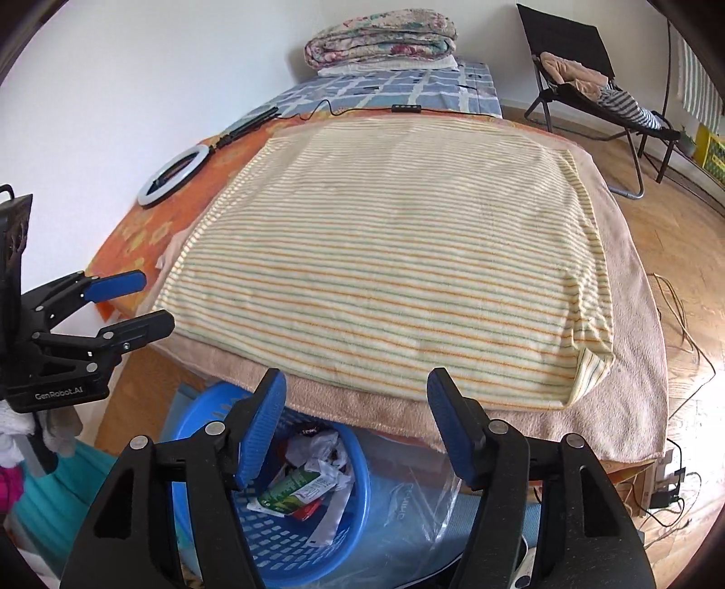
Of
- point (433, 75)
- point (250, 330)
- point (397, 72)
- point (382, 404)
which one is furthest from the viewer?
point (397, 72)

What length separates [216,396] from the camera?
298mm

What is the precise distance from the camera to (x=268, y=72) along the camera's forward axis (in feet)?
3.096

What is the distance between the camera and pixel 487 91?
2.055 ft

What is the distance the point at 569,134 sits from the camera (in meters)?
0.986

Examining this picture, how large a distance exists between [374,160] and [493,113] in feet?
1.437

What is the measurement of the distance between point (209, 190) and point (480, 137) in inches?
20.57

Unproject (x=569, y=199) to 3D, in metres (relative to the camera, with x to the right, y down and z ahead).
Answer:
(0.287, -0.137, 0.277)

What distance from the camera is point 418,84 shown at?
75.4 centimetres

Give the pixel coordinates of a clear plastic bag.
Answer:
(408, 499)

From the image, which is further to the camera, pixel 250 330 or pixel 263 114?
pixel 263 114

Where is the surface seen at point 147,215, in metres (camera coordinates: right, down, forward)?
(-0.521, -0.214, 0.530)

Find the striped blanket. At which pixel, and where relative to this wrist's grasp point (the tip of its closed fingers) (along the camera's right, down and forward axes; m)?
(385, 263), offset (0.027, -0.073, 0.136)

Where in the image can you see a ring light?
(175, 175)

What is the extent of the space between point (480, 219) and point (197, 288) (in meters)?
0.347

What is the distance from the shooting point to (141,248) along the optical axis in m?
0.441

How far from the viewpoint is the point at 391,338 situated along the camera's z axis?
22.8cm

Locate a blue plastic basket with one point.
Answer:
(290, 557)

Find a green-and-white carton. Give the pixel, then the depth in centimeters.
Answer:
(295,492), 32.7 centimeters

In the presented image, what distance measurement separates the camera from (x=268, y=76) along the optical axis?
0.954 metres

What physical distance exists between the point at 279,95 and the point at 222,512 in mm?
1480

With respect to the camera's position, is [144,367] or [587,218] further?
[144,367]
